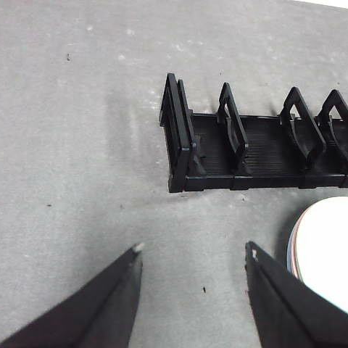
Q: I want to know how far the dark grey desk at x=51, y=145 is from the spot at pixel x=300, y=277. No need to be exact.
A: 31 cm.
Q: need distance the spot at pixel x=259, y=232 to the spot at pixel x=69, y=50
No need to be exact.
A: 38 cm.
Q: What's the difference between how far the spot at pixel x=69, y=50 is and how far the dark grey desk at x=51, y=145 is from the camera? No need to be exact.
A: 11 cm.
